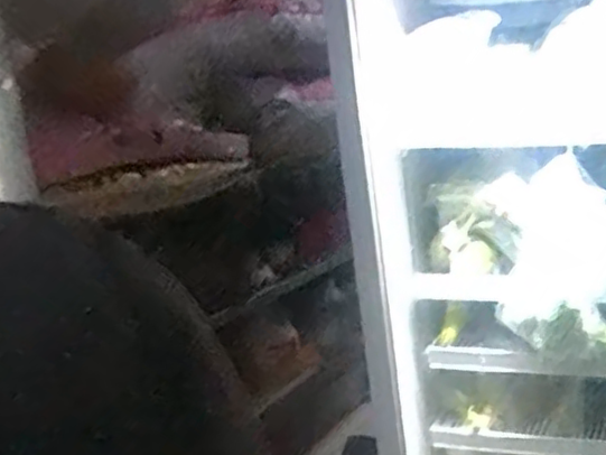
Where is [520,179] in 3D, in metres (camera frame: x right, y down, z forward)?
(0.315, -0.070, 1.044)

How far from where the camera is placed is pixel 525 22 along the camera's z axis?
1.098m

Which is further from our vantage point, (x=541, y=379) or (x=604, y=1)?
(x=541, y=379)

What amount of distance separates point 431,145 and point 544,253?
24.5 cm

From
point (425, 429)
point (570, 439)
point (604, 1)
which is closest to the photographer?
point (604, 1)

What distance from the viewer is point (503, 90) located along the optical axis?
1.098 m

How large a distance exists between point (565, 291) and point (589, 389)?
0.177 metres

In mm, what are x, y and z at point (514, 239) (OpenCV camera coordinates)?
(316, 17, 1075)

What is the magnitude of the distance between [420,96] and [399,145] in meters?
0.083

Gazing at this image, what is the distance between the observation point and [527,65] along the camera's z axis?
1.069 m

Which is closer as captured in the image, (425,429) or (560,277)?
(560,277)

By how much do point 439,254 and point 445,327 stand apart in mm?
118

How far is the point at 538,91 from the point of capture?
3.536 ft

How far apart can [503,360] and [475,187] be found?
266mm

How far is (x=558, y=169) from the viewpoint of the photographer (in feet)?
3.293

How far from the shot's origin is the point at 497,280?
1.099m

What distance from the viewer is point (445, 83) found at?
114.0 centimetres

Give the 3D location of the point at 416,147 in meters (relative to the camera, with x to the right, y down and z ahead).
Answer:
(0.176, -0.123, 1.139)

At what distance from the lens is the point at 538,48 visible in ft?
3.508

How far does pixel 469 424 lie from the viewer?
1.160 metres

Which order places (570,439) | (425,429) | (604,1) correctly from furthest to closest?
(425,429)
(570,439)
(604,1)

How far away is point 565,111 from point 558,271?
24.2 cm
